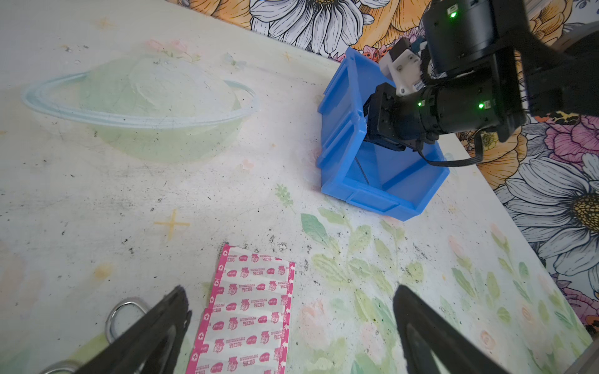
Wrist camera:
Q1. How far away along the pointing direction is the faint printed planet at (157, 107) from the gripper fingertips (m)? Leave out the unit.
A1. 0.246

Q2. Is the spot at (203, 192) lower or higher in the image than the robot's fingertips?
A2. higher

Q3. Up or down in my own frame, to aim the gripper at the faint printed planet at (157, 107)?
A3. up

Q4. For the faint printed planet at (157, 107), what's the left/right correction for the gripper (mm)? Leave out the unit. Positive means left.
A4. +186

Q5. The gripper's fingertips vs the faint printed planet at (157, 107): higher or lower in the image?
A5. lower

